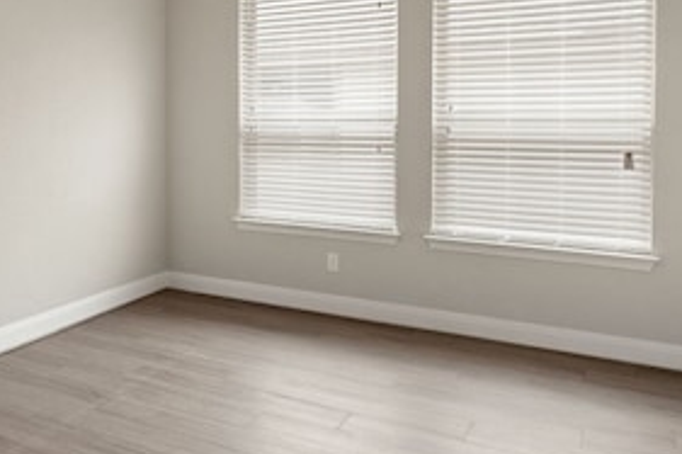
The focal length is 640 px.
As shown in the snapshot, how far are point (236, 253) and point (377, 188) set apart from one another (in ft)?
3.91

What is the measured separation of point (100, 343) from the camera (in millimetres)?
3807

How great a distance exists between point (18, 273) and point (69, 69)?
1.28 meters

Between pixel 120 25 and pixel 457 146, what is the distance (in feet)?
7.98

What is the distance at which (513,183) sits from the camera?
384cm

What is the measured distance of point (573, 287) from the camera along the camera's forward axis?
3.79 metres

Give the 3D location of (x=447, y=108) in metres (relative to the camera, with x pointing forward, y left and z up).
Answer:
(3.91, -0.64, 0.75)

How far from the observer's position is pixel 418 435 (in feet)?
9.59

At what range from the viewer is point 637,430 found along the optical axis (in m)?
3.03

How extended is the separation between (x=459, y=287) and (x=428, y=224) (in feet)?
1.35

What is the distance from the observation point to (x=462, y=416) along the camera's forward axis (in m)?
3.10

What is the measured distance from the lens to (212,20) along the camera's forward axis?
4.46 meters

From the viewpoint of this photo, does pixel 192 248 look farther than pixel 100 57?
Yes

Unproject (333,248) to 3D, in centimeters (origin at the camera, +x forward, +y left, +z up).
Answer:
(438, 7, -11)

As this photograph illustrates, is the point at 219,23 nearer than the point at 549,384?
No

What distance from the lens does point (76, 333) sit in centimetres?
395

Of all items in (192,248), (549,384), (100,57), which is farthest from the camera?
(192,248)

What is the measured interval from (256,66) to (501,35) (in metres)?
1.72

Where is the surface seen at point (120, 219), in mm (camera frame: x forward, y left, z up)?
(4436, 1571, 68)

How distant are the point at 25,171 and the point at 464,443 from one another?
2765 mm

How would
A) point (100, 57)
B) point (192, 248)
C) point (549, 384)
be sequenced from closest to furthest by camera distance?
1. point (549, 384)
2. point (100, 57)
3. point (192, 248)

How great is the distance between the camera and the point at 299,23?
4238 millimetres
